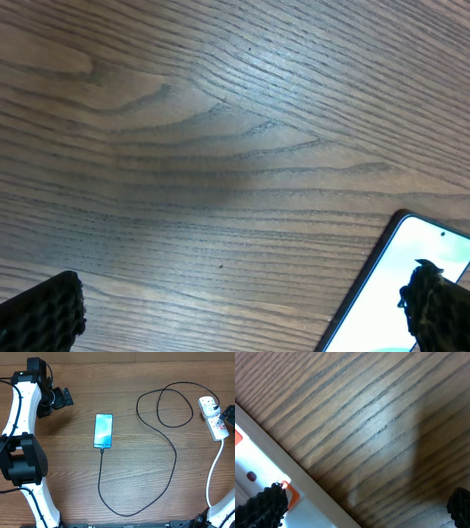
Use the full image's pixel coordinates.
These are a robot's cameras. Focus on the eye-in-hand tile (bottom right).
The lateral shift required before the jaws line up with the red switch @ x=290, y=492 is 5 centimetres to the left.
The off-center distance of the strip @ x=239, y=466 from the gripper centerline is 8 centimetres to the left.
